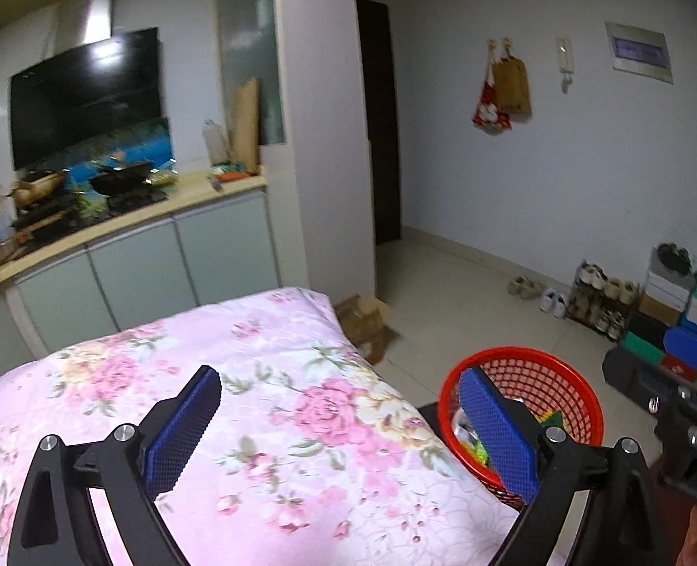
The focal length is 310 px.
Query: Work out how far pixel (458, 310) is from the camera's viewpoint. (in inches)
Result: 63
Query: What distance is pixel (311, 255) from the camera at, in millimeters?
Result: 1100
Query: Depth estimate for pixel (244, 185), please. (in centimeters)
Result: 111
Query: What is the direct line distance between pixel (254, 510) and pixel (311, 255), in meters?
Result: 0.96
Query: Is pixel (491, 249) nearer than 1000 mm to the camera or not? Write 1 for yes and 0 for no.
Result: 0
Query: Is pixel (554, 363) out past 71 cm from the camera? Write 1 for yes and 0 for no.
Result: 0
